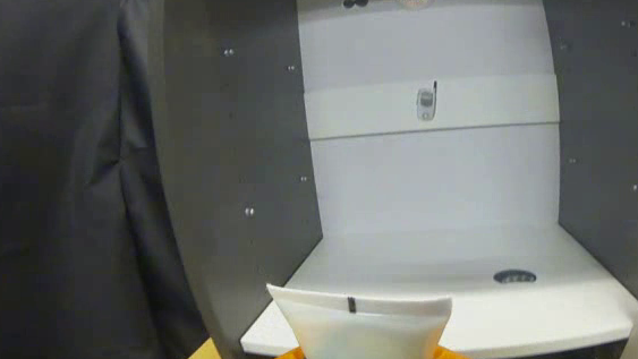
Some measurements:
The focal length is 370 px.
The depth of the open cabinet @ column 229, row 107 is 31.9 centimeters.
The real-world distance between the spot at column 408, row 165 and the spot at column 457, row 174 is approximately 6.8 centimeters.
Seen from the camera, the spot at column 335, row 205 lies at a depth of 53.3 centimeters.
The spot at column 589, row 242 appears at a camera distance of 33.4 centimeters.
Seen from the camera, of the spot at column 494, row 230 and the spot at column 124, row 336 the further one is the spot at column 124, row 336.
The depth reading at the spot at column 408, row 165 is 49.2 centimeters.
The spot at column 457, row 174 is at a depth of 47.4 centimeters.
